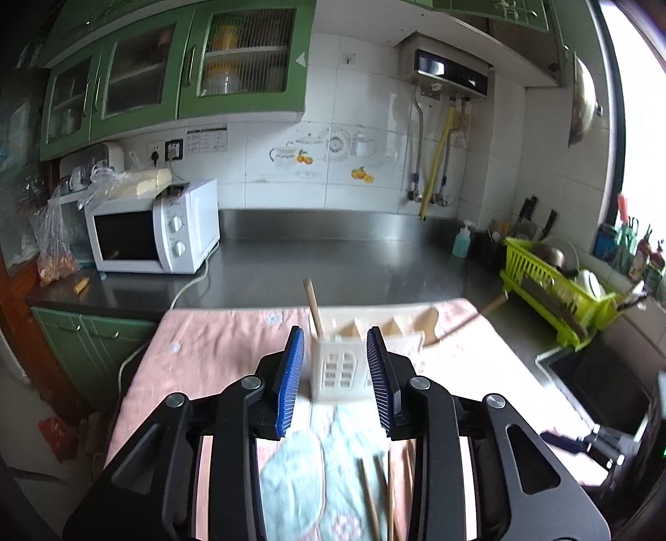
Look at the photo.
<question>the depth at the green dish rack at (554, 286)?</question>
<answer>The depth is 55.5 centimetres.</answer>
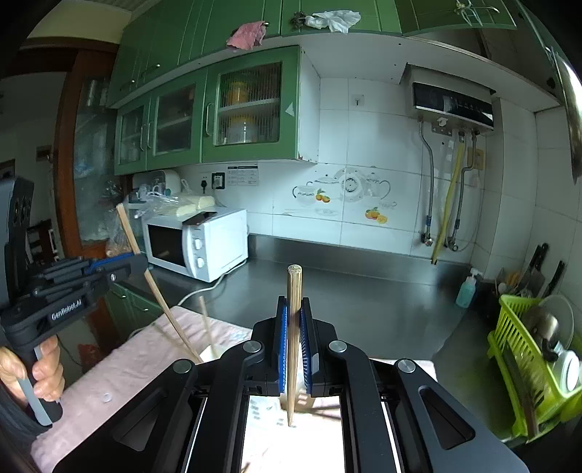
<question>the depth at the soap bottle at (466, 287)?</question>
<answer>The depth is 68.9 centimetres.</answer>
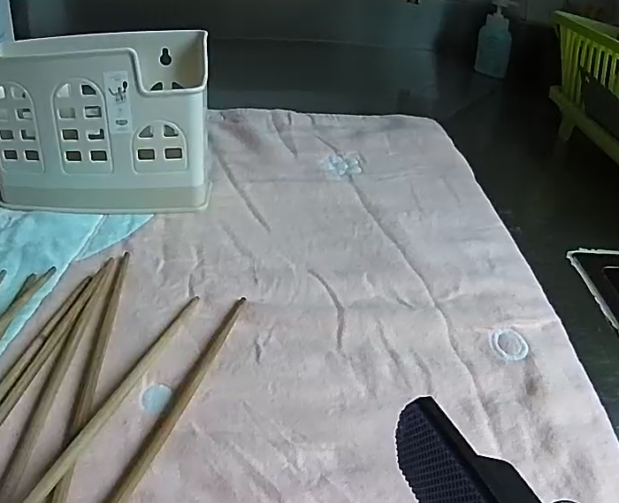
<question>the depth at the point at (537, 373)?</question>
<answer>The depth is 33.4 centimetres.</answer>
